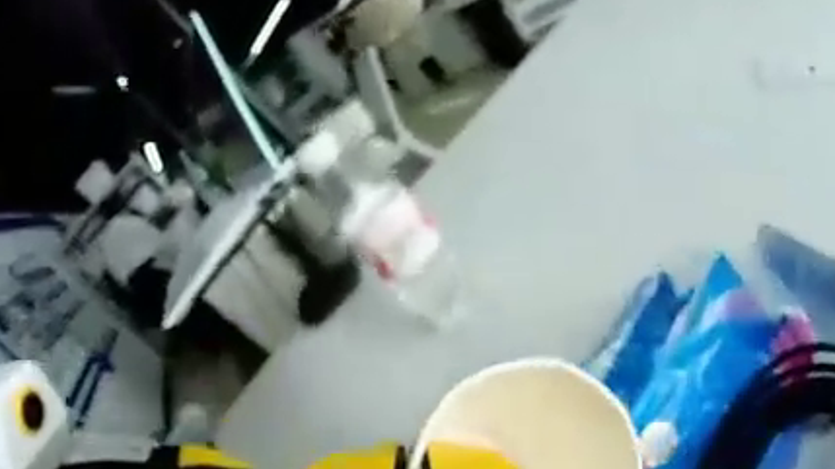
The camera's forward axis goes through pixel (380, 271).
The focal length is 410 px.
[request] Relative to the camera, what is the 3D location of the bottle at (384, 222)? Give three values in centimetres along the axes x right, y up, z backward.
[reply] (-0.9, 2.2, -27.2)
